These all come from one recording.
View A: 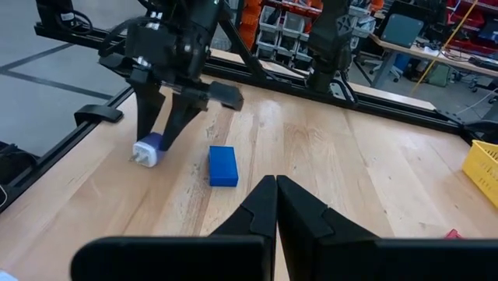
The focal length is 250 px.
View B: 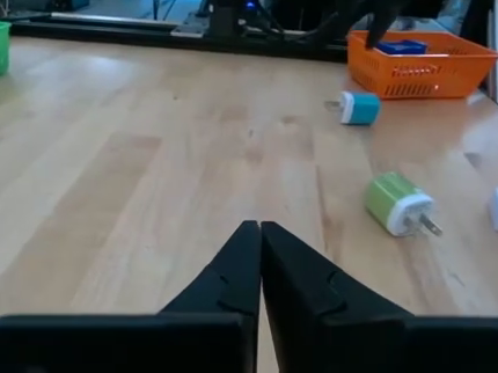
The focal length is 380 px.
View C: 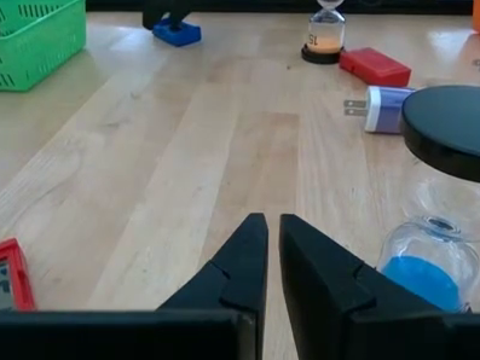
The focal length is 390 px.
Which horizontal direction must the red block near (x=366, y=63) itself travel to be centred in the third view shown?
Left.

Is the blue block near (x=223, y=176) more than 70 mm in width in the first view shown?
No.

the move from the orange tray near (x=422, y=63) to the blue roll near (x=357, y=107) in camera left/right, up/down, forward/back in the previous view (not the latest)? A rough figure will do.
Left by 89 mm, then down by 56 mm, then back by 44 mm.

